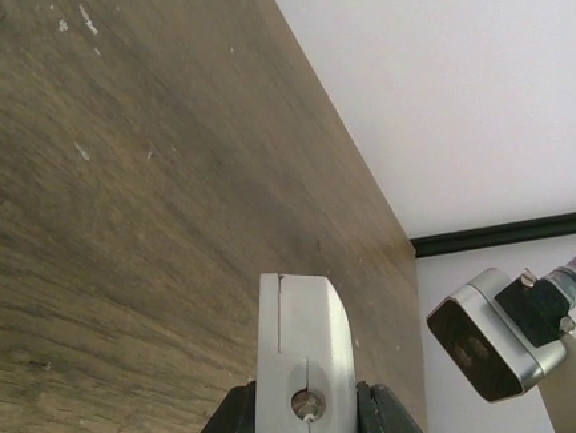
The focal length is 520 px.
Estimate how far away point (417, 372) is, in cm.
79.0
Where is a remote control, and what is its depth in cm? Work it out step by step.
Location: (301, 343)
Edges: (256, 407), (355, 407)
Size in pixels = 355 − 256 = 99 px
Actual size ≈ 1.6 cm
Distance = focal length × actual size ÷ size in pixels = 520 × 1.6 ÷ 99 = 8.4 cm
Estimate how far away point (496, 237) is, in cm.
92.9
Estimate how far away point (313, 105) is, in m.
0.57
